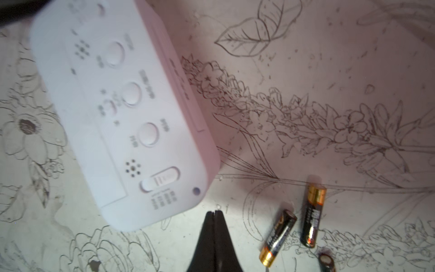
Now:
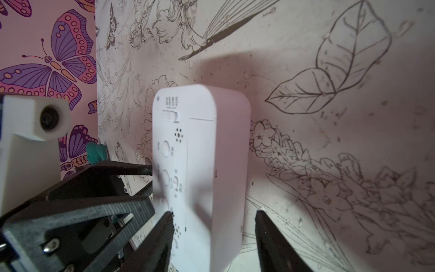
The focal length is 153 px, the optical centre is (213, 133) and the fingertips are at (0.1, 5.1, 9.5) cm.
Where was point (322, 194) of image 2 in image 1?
[257, 122]
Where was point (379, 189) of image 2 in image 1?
[290, 111]
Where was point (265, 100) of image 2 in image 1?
[215, 42]
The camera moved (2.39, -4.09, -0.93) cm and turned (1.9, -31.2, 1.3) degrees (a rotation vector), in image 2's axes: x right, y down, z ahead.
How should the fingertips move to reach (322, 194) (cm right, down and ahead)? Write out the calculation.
In image 1: (257, 122)
Lens distortion: small
Without the rotation = (257, 122) rotated by (-1.9, 31.2, -1.3) degrees = (378, 121)
Shift in y = 121 - 194 = -73 px
Pixels from centre = 121 - 133 = -12 px
Depth = (focal length * move down - pixels from centre * move ahead) / shift = (153 * (-4.09) - (-12) * (-0.93)) / (-73) = (-625.77 - 11.16) / (-73) = -636.93 / (-73) = 8.7 cm
Right of the camera: about 6.3 cm
Down from the camera: about 3.3 cm
Offset = (right, down, depth) - fingertips = (6.3, 3.3, 8.7) - (0.1, 5.1, 9.5) = (6.2, -1.8, -0.8) cm
Between the fingers? no
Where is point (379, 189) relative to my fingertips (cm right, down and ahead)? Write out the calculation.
In image 1: (290, 111)
Lens distortion: small
Without the rotation = (290, 111) rotated by (-1.9, 31.2, -1.3) degrees = (455, 99)
Shift in y = 99 - 189 = -90 px
Pixels from centre = 99 - 133 = -34 px
Depth = (focal length * move down - pixels from centre * move ahead) / shift = (153 * (-4.09) - (-34) * (-0.93)) / (-90) = (-625.77 - 31.62) / (-90) = -657.39 / (-90) = 7.3 cm
Right of the camera: about 7.9 cm
Down from the camera: about 2.5 cm
Offset = (right, down, depth) - fingertips = (7.9, 2.5, 7.3) - (0.1, 5.1, 9.5) = (7.8, -2.6, -2.2) cm
Between the fingers? no
